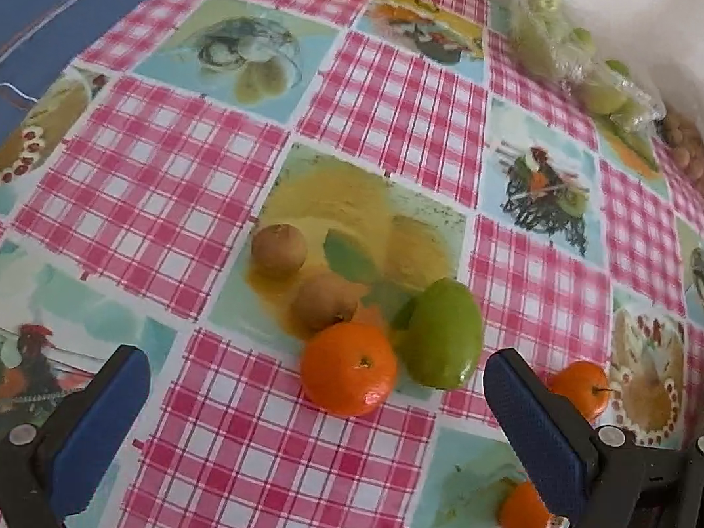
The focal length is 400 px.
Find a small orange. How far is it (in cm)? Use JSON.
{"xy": [348, 368], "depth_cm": 14.6}
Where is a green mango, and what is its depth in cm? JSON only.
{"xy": [439, 349], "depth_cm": 16.0}
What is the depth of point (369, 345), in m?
0.153
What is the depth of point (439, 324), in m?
0.165
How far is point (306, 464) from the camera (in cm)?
15.4
